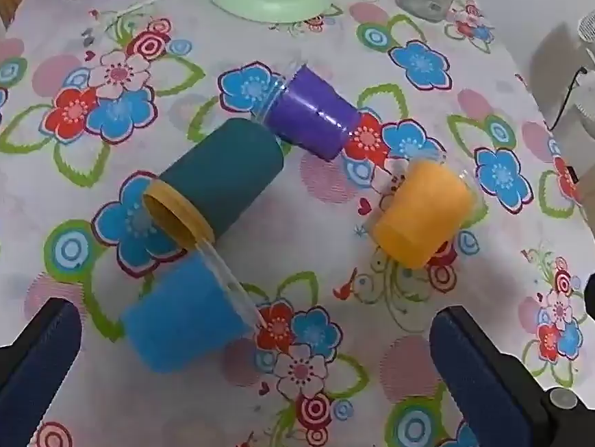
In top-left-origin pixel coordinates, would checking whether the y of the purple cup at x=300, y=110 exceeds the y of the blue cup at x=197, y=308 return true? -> no
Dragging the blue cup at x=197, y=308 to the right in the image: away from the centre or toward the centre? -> toward the centre
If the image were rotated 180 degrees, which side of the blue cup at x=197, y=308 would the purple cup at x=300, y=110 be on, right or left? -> left
